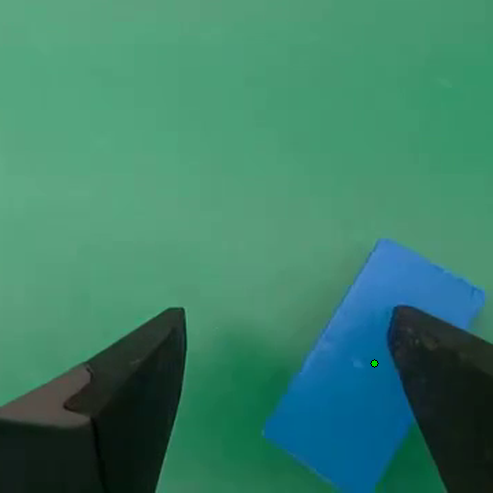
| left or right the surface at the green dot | Right |
